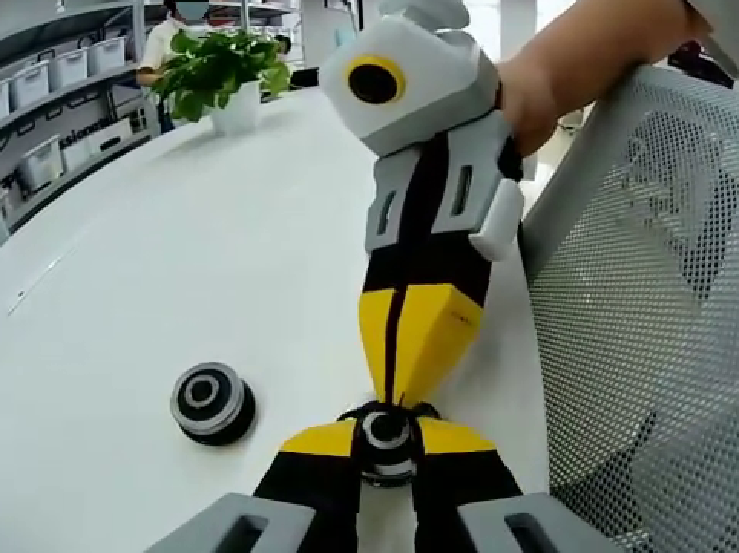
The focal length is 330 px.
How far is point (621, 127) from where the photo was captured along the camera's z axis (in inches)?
6.75

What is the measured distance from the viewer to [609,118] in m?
0.18

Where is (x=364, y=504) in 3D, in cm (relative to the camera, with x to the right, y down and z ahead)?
(-0.5, 9.6, 11.2)

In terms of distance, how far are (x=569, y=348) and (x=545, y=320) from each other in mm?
40

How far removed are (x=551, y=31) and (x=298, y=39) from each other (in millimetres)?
4817

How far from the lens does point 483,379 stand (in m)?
0.16

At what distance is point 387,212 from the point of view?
16.2cm

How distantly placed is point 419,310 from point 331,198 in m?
0.24

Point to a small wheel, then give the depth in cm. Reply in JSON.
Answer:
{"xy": [387, 443], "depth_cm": 11.7}

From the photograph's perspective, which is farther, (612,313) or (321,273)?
(321,273)

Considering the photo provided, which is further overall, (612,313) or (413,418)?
(612,313)

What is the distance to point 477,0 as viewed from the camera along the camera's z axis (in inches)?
139.97

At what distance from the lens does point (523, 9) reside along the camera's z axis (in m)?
3.48

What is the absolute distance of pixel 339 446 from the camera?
9.0 centimetres

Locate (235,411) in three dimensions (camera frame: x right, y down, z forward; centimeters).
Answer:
(-6.4, 6.3, 13.4)

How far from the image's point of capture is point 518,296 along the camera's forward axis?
0.673ft

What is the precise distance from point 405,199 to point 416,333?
0.213ft

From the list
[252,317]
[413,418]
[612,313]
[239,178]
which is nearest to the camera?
[413,418]
